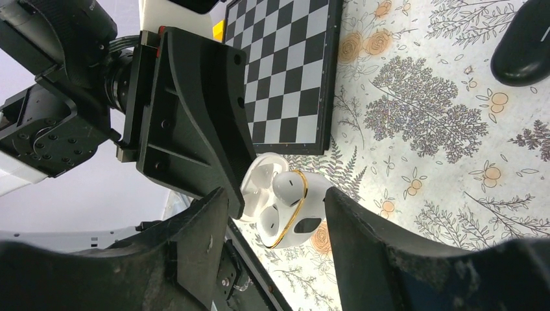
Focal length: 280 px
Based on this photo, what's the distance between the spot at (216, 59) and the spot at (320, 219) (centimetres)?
13.7
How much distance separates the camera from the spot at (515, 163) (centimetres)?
21.0
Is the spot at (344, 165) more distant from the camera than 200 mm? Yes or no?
yes
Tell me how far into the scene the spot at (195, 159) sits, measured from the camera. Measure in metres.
0.179
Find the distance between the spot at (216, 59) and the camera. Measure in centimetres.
20.8
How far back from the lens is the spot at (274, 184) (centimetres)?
15.1
